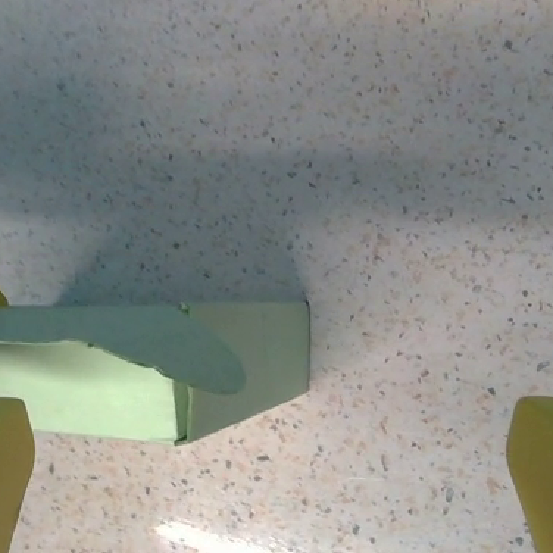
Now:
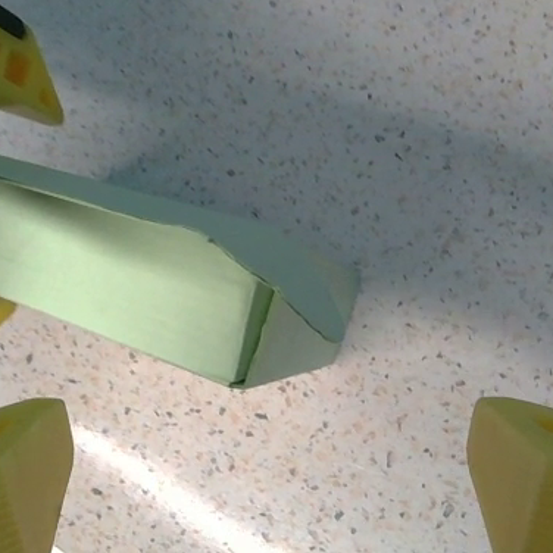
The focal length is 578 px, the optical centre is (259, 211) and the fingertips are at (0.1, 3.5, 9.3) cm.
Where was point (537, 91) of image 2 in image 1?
[412, 89]
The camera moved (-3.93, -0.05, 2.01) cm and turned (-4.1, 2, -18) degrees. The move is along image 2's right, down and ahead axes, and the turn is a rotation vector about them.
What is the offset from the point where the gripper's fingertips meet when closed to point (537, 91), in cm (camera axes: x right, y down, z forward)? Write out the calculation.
Match in image 1: (412, 89)
Lens distortion: small
With the camera's turn undone = (412, 89) rotated by (4.1, -2, 18) degrees = (430, 98)
Parallax in x = 430 - 537 = -107 px
Pixels from centre = 430 - 259 = 171 px
Depth = (focal length * move right - pixels from centre * move ahead) / parallax = (578 * (-3.93) - 171 * 2.01) / (-107) = (-2271.54 - 343.71) / (-107) = -2615.25 / (-107) = 24.4 cm
Right of the camera = (x - centre x) * depth / focal length = (537 - 259) * 24.4 / 578 = 11.7 cm
Down from the camera = (y - centre y) * depth / focal length = (91 - 211) * 24.4 / 578 = -5.1 cm
From the fingertips = (right, down, depth) - fingertips = (11.7, -5.1, 24.4) - (0.1, 3.5, 9.3) = (11.6, -8.6, 15.1) cm
Between the fingers? no
